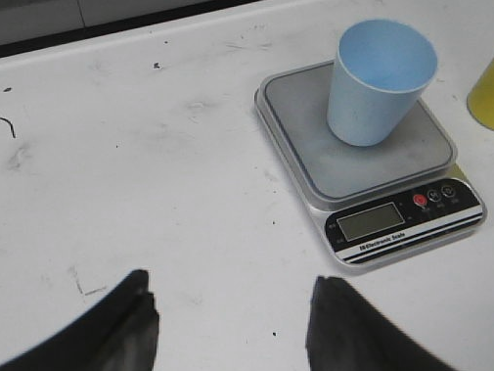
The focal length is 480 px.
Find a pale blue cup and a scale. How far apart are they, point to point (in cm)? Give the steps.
Pale blue cup: at (385, 62), depth: about 39.8 cm
Scale: at (388, 201), depth: about 41.1 cm
Gap in the image plane: about 11.5 cm
Depth gap = 41.1 - 39.8 = 1.3 cm
Straight-line distance = sqrt(gap in the image plane^2 + depth gap^2) = sqrt(11.5^2 + 1.3^2) = 11.6 cm
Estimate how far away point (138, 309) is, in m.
0.104
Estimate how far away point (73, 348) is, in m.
0.081
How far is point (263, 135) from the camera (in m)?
0.467
